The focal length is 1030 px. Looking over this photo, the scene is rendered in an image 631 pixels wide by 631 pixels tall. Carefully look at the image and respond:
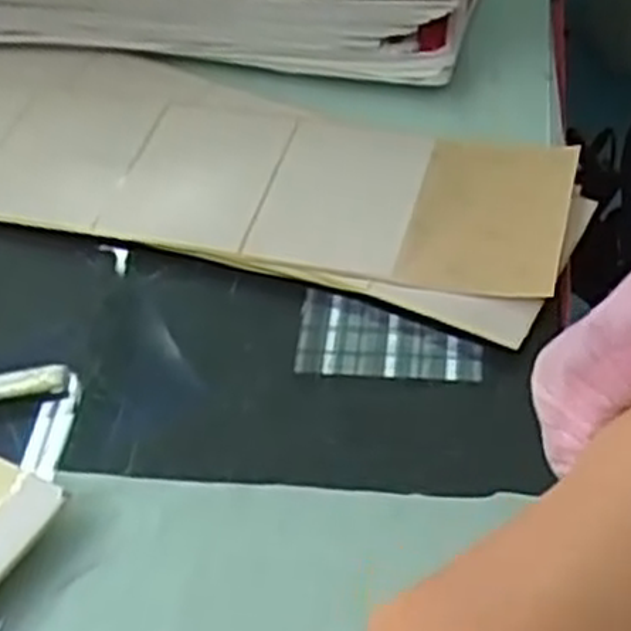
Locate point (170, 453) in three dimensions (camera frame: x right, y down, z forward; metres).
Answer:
(-0.054, 0.052, 0.392)

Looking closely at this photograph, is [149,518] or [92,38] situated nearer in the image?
[149,518]

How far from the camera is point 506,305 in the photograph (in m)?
0.412

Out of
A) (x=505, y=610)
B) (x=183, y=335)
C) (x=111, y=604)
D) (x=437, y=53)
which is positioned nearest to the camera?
(x=505, y=610)

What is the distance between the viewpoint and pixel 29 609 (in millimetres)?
355

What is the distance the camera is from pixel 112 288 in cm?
44.3

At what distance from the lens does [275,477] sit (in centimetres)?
37.9

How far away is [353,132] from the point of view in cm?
49.2

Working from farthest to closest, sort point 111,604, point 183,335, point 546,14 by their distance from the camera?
point 546,14 > point 183,335 > point 111,604

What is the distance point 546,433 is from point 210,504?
14.6cm

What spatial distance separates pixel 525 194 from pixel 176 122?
0.179 m

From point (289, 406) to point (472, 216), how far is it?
0.119 metres

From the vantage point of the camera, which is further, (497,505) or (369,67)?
(369,67)

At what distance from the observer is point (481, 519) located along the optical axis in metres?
0.363

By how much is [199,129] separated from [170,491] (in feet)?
0.668

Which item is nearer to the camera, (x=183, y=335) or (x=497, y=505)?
(x=497, y=505)

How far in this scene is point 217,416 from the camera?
401 mm

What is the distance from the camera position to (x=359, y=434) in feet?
1.274

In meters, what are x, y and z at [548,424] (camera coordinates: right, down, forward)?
(0.064, 0.030, 0.277)

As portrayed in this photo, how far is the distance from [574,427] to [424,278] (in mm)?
166

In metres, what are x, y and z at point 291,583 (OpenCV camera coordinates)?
(-0.008, 0.091, 0.351)

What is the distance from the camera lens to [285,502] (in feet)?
1.224
